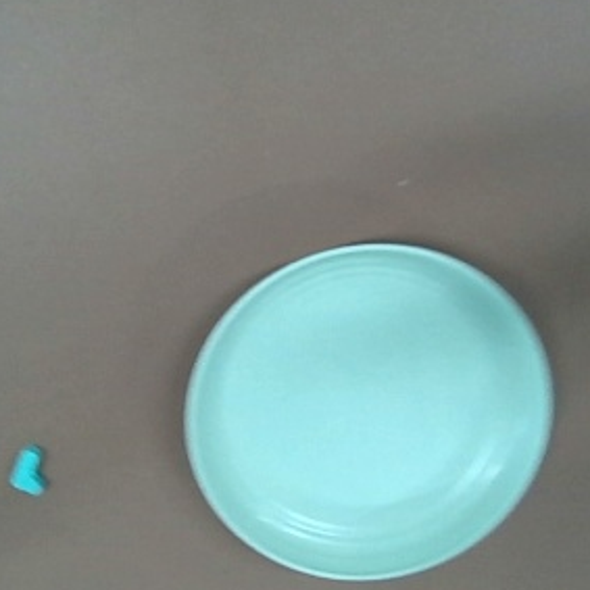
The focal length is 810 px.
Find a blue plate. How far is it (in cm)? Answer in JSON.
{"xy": [370, 390], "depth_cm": 45.8}
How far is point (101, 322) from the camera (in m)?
0.443
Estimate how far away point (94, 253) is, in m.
0.431
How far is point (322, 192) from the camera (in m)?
0.426
